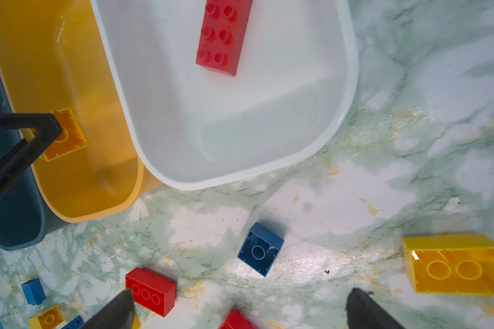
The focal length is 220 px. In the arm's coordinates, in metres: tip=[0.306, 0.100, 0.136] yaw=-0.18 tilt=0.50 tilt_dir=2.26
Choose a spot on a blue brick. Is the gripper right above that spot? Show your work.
Blue brick: at (260, 250)
Spot straight below the gripper: (287, 212)
Error right in the picture ~ -0.021 m
Error up in the picture ~ -0.031 m
Picture right, in the arm's axes = (cos(yaw), sin(yaw)) = (cos(-0.18), sin(-0.18)) = (0.984, -0.179)
Picture up, in the arm's axes = (-sin(yaw), cos(yaw)) = (0.179, 0.984)
Move = error right * picture right + error up * picture up = -0.021 * (0.984, -0.179) + (-0.031) * (0.179, 0.984) = (-0.026, -0.027) m
New position = tip + move = (0.306, 0.100) + (-0.026, -0.027) = (0.280, 0.073) m
Distance to move = sqrt((-0.026)**2 + (-0.027)**2) = 0.037 m
Lined up (within 0.02 m)? 0.037 >= 0.02, so no
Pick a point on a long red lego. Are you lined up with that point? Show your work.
Long red lego: at (229, 0)
Spot straight below the gripper: (287, 212)
Error right in the picture ~ -0.045 m
Error up in the picture ~ 0.166 m
Picture right, in the arm's axes = (cos(yaw), sin(yaw)) = (cos(-0.18), sin(-0.18)) = (0.984, -0.179)
Picture up, in the arm's axes = (-sin(yaw), cos(yaw)) = (0.179, 0.984)
Move = error right * picture right + error up * picture up = -0.045 * (0.984, -0.179) + 0.166 * (0.179, 0.984) = (-0.015, 0.171) m
New position = tip + move = (0.306, 0.100) + (-0.015, 0.171) = (0.291, 0.271) m
Distance to move = sqrt((-0.015)**2 + 0.171**2) = 0.172 m
Lined up (within 0.02 m)? 0.172 >= 0.02, so no
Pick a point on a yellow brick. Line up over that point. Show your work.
Yellow brick: at (452, 265)
Spot straight below the gripper: (287, 212)
Error right in the picture ~ 0.115 m
Error up in the picture ~ -0.016 m
Picture right, in the arm's axes = (cos(yaw), sin(yaw)) = (cos(-0.18), sin(-0.18)) = (0.984, -0.179)
Picture up, in the arm's axes = (-sin(yaw), cos(yaw)) = (0.179, 0.984)
Move = error right * picture right + error up * picture up = 0.115 * (0.984, -0.179) + (-0.016) * (0.179, 0.984) = (0.110, -0.036) m
New position = tip + move = (0.306, 0.100) + (0.110, -0.036) = (0.416, 0.064) m
Distance to move = sqrt(0.110**2 + (-0.036)**2) = 0.116 m
Lined up before moving (within 0.02 m)? 0.116 >= 0.02, so no
